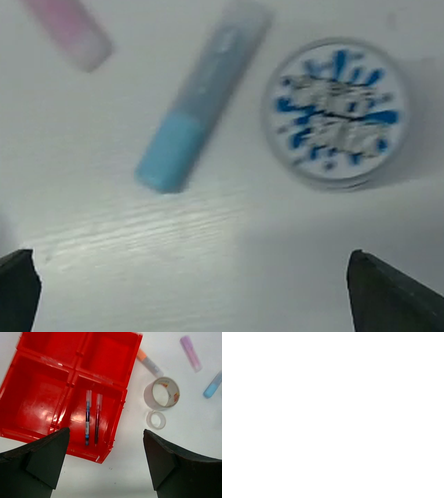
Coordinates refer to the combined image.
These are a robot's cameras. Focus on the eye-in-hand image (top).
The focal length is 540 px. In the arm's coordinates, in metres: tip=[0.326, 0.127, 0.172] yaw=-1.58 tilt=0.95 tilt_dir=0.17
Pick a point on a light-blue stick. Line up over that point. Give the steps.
Light-blue stick: pixel (200, 94)
Going straight down, the gripper lands at: (271, 246)
Error right in the image ≈ -0.036 m
Error up in the image ≈ 0.083 m
Image right, in the arm's axes = (cos(yaw), sin(yaw)) = (cos(-1.58), sin(-1.58)) = (-0.009, -1.000)
Image up, in the arm's axes = (-sin(yaw), cos(yaw)) = (1.000, -0.009)
Move = error right × image right + error up × image up = -0.036 × (-0.009, -1.000) + 0.083 × (1.000, -0.009) = (0.083, 0.035) m
New position = tip + move = (0.326, 0.127) + (0.083, 0.035) = (0.409, 0.162) m
Distance to move = √(0.083² + 0.035²) = 0.090 m
Lined up before the move (within 0.02 m)? 0.090 ≥ 0.02, so no
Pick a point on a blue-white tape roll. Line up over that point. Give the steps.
Blue-white tape roll: pixel (334, 113)
Going straight down, the gripper lands at: (271, 246)
Error right in the image ≈ 0.037 m
Error up in the image ≈ 0.058 m
Image right, in the arm's axes = (cos(yaw), sin(yaw)) = (cos(-1.58), sin(-1.58)) = (-0.009, -1.000)
Image up, in the arm's axes = (-sin(yaw), cos(yaw)) = (1.000, -0.009)
Move = error right × image right + error up × image up = 0.037 × (-0.009, -1.000) + 0.058 × (1.000, -0.009) = (0.058, -0.038) m
New position = tip + move = (0.326, 0.127) + (0.058, -0.038) = (0.384, 0.089) m
Distance to move = √(0.058² + (-0.038)²) = 0.069 m
Lined up before the move (within 0.02 m)? 0.069 ≥ 0.02, so no
